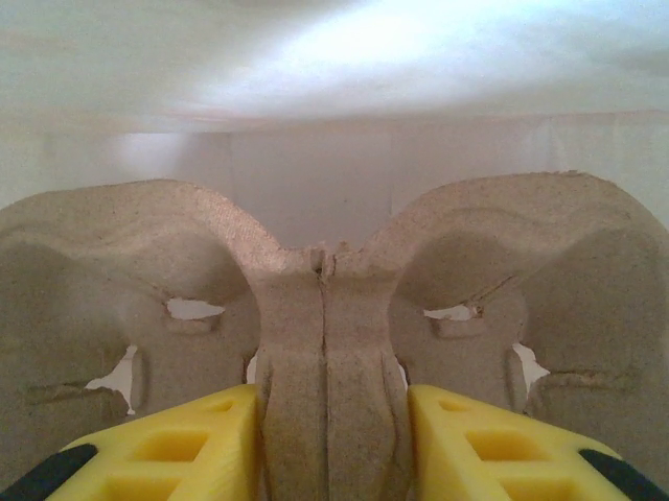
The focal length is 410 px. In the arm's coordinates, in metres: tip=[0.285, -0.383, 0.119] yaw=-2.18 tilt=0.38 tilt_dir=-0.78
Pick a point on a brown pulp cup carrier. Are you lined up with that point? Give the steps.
Brown pulp cup carrier: pixel (324, 313)
Spot straight below the gripper: (334, 403)
Offset right in the picture: about -0.002 m
Offset up in the picture: about 0.024 m
Picture right, in the arm's axes = (cos(yaw), sin(yaw)) = (cos(-2.18), sin(-2.18)) = (-0.572, -0.820)
Picture up, in the arm's axes = (-sin(yaw), cos(yaw)) = (0.820, -0.572)
Move = offset right * picture right + offset up * picture up = -0.002 * (-0.572, -0.820) + 0.024 * (0.820, -0.572) = (0.021, -0.012) m
Target = tip + move = (0.285, -0.383) + (0.021, -0.012) = (0.306, -0.395) m
Length of the move = sqrt(0.021^2 + (-0.012)^2) = 0.024 m
Lined up (within 0.02 m)? 0.024 >= 0.02, so no
